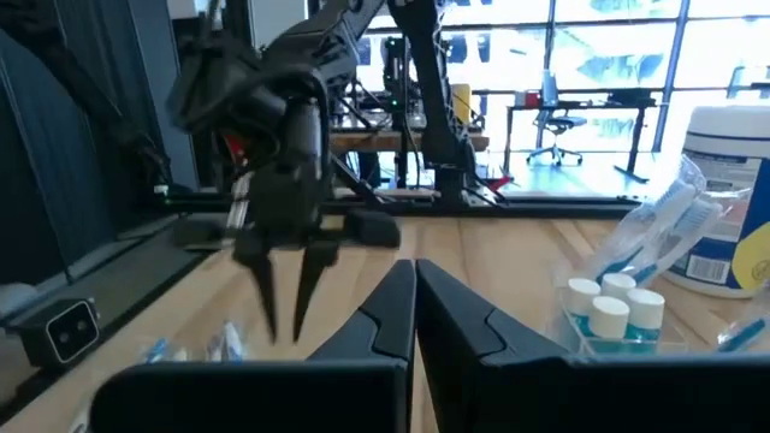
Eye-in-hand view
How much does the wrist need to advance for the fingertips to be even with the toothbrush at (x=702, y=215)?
0.137 meters
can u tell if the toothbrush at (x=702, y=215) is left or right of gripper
right
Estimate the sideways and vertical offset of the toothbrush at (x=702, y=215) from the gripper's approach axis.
0.194 meters to the right, 0.033 meters down
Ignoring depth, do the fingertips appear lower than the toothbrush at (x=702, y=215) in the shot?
yes
